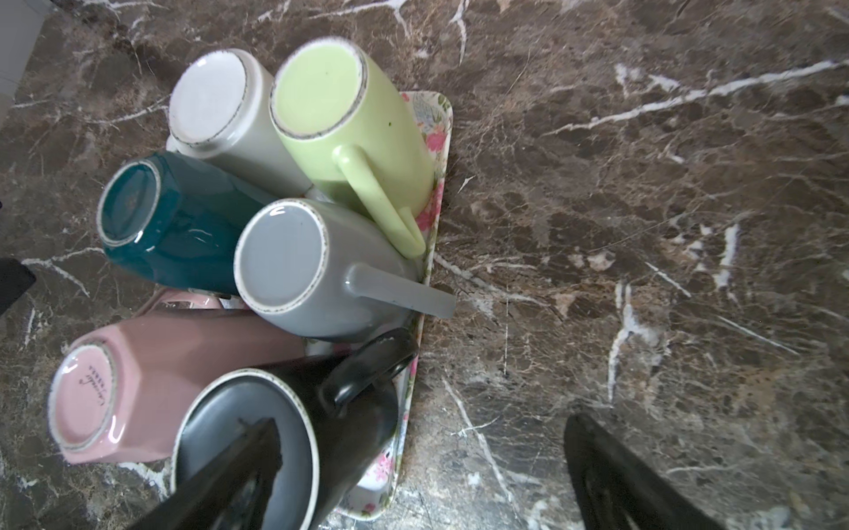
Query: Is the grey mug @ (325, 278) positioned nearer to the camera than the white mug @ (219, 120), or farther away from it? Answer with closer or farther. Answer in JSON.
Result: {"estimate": "closer"}
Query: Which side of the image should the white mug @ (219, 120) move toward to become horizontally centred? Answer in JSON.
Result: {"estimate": "right"}
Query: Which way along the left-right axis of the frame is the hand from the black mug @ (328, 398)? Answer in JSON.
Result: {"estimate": "right"}
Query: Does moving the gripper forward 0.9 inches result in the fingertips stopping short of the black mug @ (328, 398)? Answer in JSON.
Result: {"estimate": true}
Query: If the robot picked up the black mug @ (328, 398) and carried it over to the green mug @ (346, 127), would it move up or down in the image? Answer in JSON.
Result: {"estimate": "up"}
